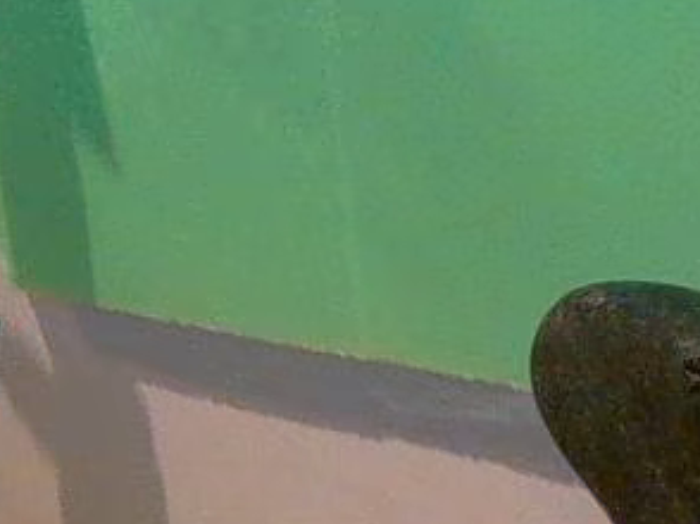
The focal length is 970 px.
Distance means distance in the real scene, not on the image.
How far is it from point [548, 53] over to point [667, 239]? -> About 6 cm apart.
Work out how far point [244, 358] is from the camera's viewpoint. -> Somewhere near 41 cm.
Is point [667, 239] or point [263, 448] the nearer one? -> The closer one is point [667, 239].
